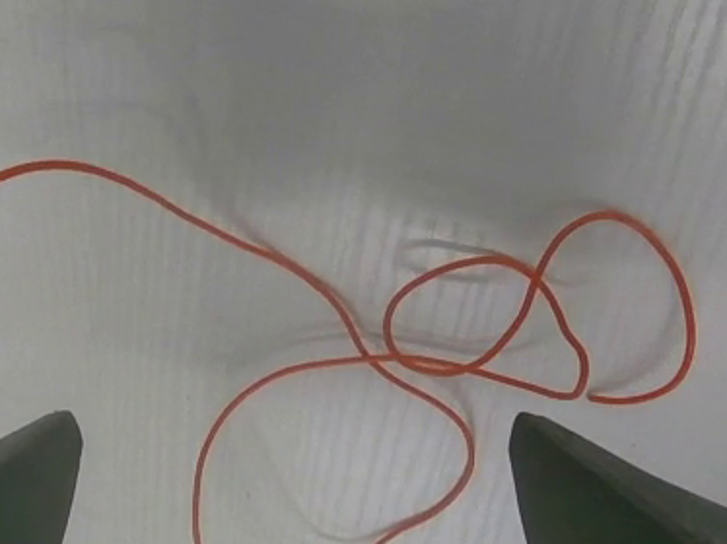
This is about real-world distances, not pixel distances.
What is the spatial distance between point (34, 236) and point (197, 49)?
0.241 ft

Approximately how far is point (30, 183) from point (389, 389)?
0.12 m

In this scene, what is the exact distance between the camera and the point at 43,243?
211 millimetres

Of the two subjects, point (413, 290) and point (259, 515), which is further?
point (259, 515)

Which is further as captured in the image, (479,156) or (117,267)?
(117,267)

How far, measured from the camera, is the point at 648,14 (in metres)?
0.17

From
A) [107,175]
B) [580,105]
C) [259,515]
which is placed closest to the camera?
[580,105]

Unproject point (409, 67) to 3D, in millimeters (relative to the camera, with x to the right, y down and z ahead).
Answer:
(10, -46, 179)

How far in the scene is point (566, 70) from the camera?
0.574 ft

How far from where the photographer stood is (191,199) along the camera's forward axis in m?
0.20

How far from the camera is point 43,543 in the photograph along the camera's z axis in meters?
0.12

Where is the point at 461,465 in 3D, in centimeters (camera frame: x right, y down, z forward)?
(2.9, 5.7, 22.3)

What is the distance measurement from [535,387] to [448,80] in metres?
0.08

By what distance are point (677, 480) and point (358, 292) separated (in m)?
0.10

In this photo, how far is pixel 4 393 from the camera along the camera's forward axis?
0.24m

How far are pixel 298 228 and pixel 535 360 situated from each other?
7.2cm

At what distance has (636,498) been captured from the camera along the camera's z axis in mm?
99

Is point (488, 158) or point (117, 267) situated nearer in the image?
point (488, 158)

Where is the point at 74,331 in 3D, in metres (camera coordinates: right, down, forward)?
(-0.087, 0.018, 0.222)

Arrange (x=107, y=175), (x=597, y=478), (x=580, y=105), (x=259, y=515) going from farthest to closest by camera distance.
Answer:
(x=259, y=515), (x=107, y=175), (x=580, y=105), (x=597, y=478)

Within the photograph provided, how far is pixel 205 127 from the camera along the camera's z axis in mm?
191

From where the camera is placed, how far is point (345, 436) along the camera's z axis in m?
0.22

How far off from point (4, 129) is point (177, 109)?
50 mm
